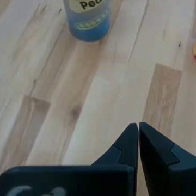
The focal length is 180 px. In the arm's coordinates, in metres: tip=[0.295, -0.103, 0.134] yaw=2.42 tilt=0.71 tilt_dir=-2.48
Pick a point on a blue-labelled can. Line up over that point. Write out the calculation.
Blue-labelled can: pixel (88, 19)
Spot straight below the gripper: (112, 148)
Gap right in the image ≈ -0.043 m
Gap up in the image ≈ 0.166 m
Image right, in the arm's axes = (cos(yaw), sin(yaw)) = (cos(2.42), sin(2.42)) = (-0.751, 0.661)
Image up, in the arm's axes = (-sin(yaw), cos(yaw)) = (-0.661, -0.751)
Move = gap right × image right + gap up × image up = -0.043 × (-0.751, 0.661) + 0.166 × (-0.661, -0.751) = (-0.077, -0.153) m
New position = tip + move = (0.295, -0.103) + (-0.077, -0.153) = (0.218, -0.256) m
Distance to move = √((-0.077)² + (-0.153)²) = 0.171 m
Lined up before the move (within 0.02 m)? 0.171 ≥ 0.02, so no
